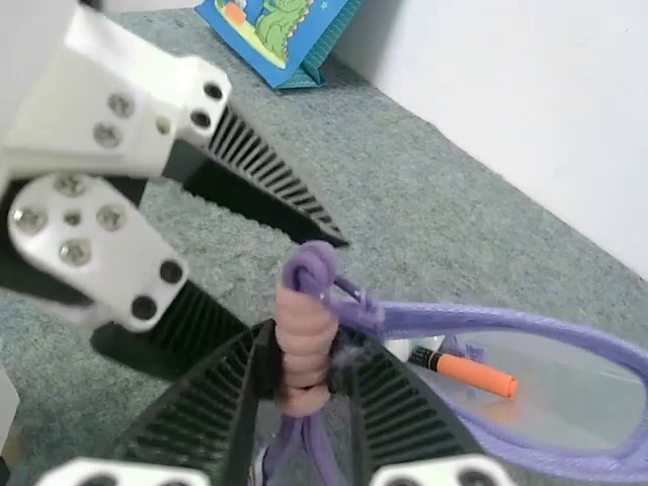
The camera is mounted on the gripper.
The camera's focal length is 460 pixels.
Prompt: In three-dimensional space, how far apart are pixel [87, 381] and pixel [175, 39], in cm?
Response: about 46.5 centimetres

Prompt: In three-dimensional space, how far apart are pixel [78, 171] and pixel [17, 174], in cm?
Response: about 1.2 centimetres

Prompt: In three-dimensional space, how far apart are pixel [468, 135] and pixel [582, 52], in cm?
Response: about 14.8 centimetres

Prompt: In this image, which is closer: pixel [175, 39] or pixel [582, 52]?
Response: pixel [582, 52]

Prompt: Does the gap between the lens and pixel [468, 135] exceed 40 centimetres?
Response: yep

